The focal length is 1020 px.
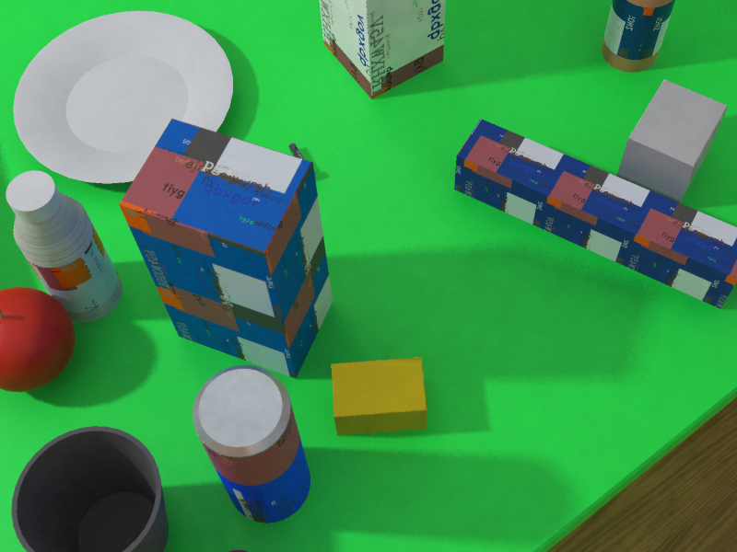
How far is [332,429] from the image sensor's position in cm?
67.8

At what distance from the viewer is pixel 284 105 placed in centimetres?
81.4

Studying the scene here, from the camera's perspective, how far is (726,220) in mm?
747

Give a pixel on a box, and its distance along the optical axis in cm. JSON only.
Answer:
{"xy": [671, 141], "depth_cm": 71.6}

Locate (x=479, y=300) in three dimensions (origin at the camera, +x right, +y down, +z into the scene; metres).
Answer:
(0.079, 0.017, 0.722)

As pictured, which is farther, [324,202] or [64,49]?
[64,49]

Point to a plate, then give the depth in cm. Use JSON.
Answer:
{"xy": [119, 93], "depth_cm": 82.1}

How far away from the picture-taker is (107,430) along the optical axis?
0.597 metres

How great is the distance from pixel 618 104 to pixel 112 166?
39.7 cm

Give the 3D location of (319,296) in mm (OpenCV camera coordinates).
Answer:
(-33, 14, 686)

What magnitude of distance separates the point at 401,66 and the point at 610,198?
20.5 cm

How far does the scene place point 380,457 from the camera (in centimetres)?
66.7

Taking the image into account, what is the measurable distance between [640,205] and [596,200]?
0.099ft

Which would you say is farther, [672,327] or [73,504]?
[672,327]

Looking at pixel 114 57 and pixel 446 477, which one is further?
pixel 114 57

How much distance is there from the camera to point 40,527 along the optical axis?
597 mm

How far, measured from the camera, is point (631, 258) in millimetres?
718

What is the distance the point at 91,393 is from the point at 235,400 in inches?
7.57

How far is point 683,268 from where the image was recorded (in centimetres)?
69.5
